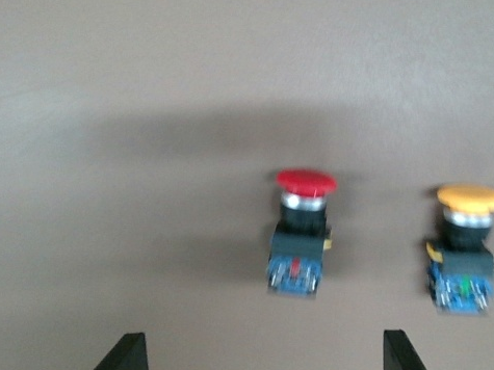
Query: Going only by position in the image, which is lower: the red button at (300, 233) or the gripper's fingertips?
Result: the gripper's fingertips
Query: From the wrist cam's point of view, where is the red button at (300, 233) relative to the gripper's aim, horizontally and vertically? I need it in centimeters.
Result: 1.7 to the right; 2.3 up
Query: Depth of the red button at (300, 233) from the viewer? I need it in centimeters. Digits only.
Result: 25.3
